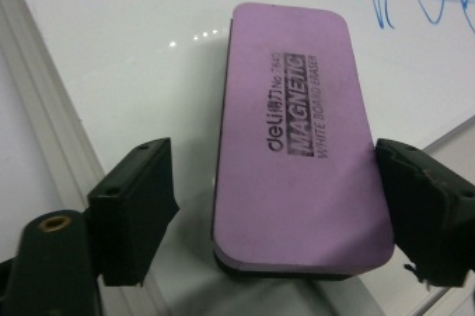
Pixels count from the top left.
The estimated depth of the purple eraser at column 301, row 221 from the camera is 3.3 inches.
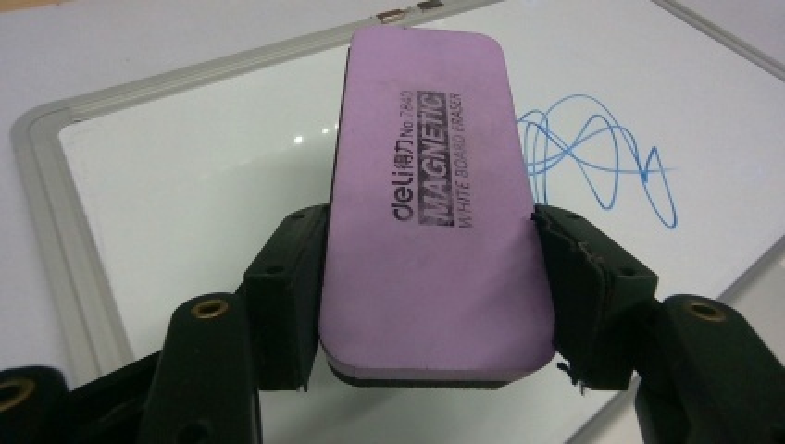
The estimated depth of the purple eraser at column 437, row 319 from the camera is 3.2 inches.
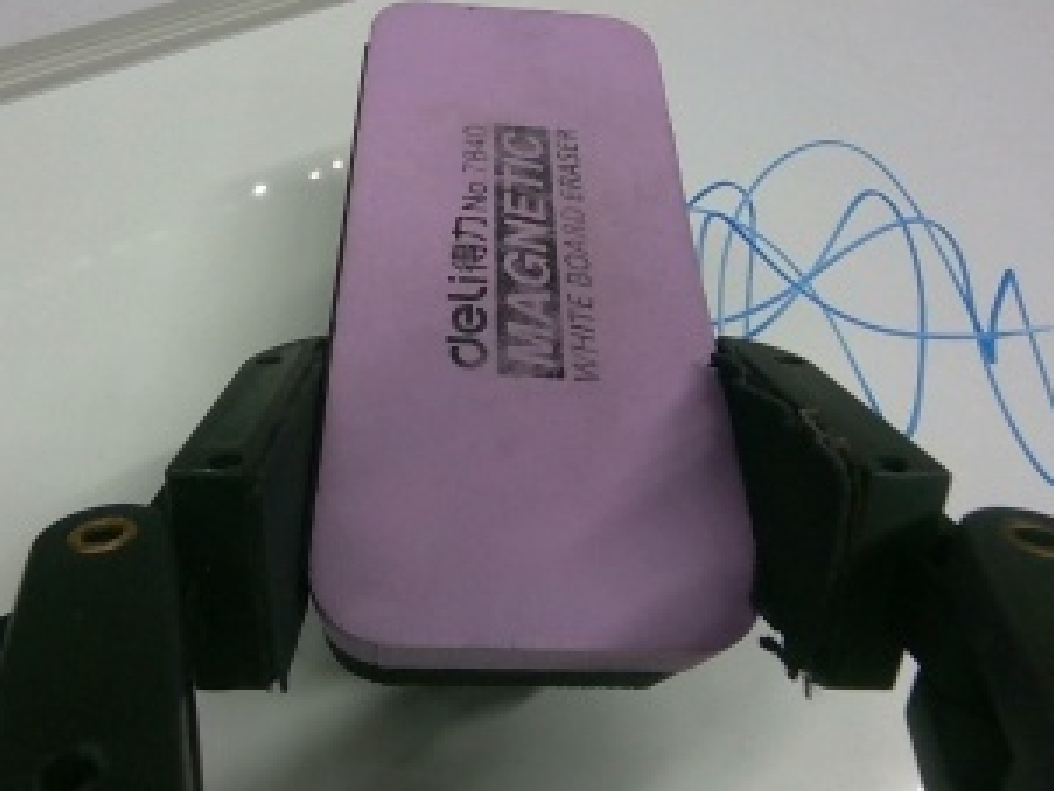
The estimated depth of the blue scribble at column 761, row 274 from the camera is 6.8 inches.
